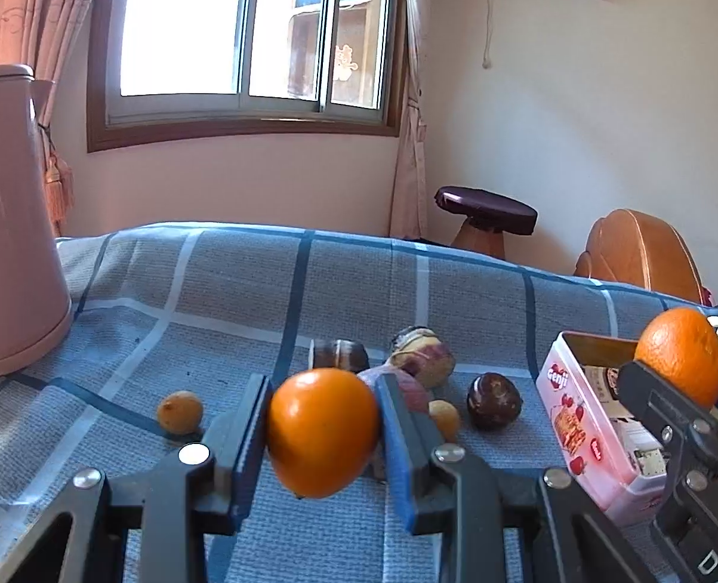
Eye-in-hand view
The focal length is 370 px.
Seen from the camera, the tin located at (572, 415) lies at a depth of 20.6 centimeters.
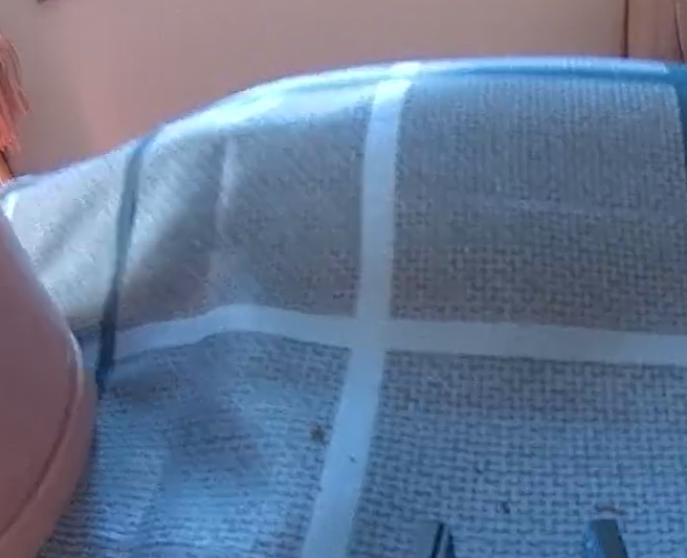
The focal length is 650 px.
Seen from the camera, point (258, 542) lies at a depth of 14.2 centimeters.
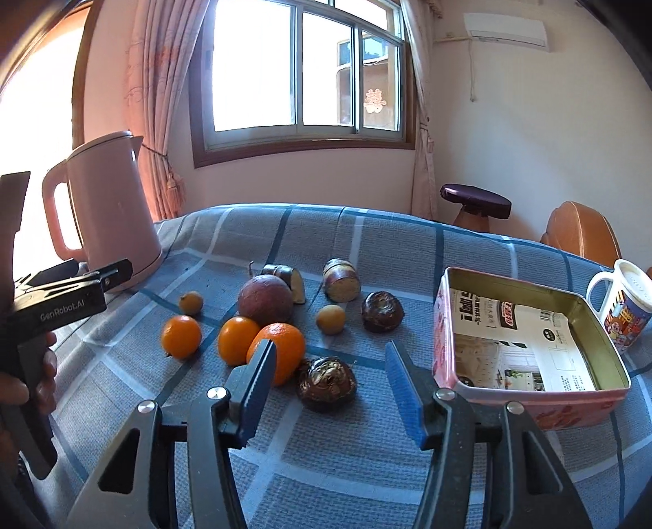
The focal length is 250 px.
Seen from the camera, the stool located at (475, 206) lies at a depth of 156.7 centimeters.
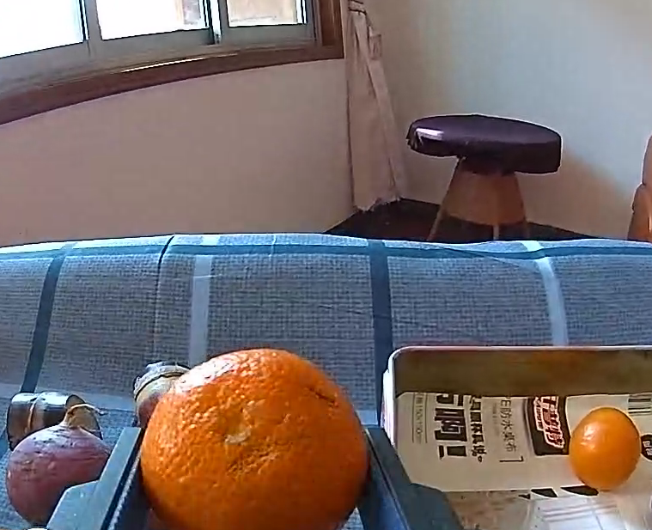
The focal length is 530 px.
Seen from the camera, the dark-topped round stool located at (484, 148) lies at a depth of 178.9 centimeters.
